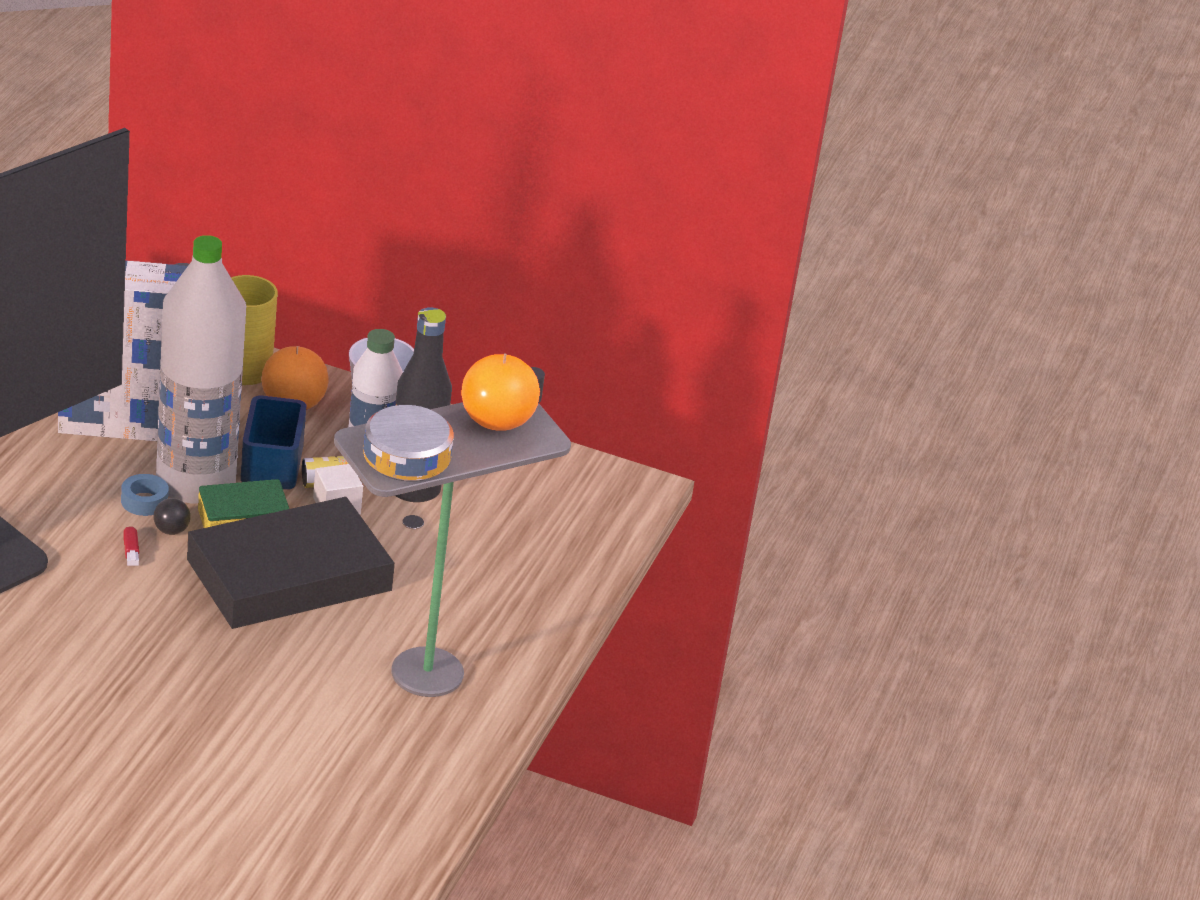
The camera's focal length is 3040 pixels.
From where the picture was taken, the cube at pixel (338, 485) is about 3.32 m away.
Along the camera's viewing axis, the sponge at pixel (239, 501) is 3.29 m out.
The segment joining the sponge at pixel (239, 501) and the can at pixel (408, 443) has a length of 0.45 m.
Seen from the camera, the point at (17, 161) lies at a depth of 5.33 m.
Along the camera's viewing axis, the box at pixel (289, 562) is 3.21 m out.
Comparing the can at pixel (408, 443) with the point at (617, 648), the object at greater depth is the point at (617, 648).
